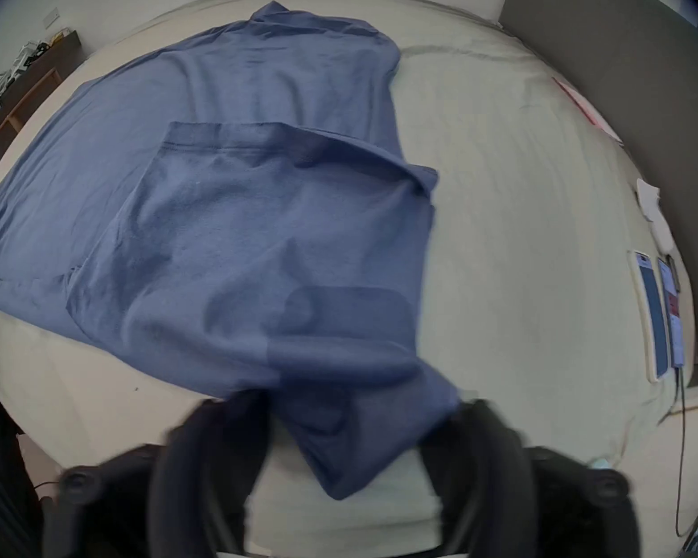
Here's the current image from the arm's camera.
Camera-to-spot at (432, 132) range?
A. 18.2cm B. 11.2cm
A
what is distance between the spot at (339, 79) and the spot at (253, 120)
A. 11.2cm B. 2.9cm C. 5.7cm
A
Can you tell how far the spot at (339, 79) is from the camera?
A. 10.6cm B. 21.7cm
B
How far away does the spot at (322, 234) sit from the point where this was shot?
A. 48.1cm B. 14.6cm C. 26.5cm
B
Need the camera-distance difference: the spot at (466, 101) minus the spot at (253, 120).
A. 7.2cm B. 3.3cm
B
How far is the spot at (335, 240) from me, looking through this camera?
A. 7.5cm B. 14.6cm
B
